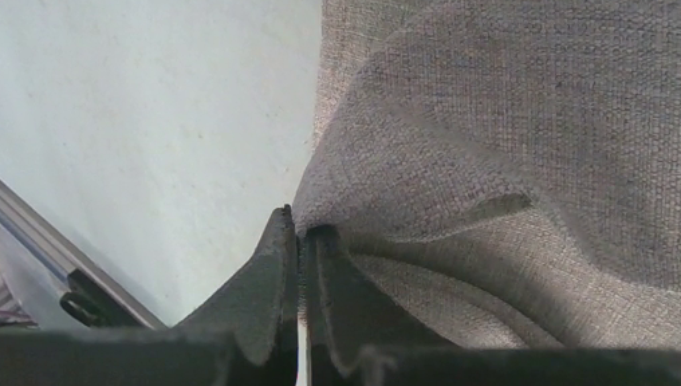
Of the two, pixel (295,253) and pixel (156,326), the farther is pixel (156,326).
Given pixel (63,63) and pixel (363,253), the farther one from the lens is pixel (63,63).
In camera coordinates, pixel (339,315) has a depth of 3.2 inches.
